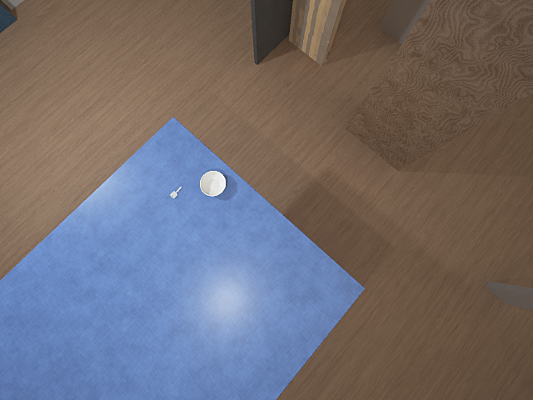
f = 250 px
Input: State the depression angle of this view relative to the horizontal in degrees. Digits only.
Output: 80
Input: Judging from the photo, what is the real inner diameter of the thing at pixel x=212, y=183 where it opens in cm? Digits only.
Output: 10.6
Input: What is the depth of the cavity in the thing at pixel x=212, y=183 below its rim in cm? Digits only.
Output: 2.5
